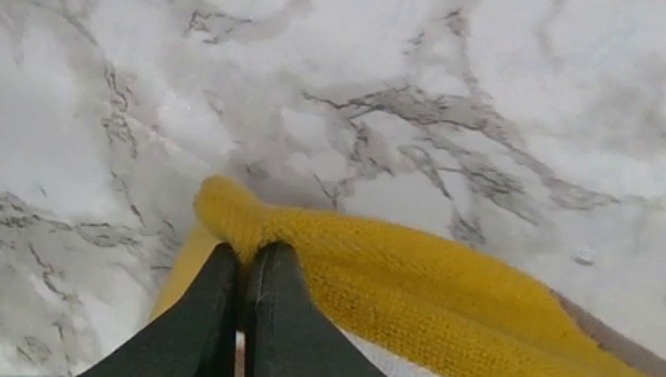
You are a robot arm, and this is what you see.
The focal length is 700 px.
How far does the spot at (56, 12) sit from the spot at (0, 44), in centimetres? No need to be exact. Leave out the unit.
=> 3
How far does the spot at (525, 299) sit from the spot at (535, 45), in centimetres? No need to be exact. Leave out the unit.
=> 18
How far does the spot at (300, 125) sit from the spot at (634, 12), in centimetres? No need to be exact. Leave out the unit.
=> 17
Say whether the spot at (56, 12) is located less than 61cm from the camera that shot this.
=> yes
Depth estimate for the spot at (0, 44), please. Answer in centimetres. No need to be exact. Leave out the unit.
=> 30
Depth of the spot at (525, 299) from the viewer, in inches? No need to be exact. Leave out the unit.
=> 8
